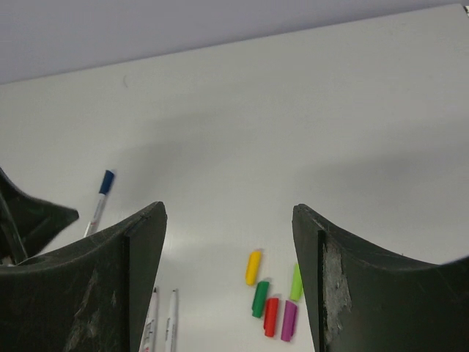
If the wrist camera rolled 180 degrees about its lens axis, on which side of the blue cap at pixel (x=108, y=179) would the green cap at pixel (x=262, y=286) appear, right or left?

Left.

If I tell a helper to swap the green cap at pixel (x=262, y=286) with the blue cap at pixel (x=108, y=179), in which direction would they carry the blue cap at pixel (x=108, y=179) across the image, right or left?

Right.

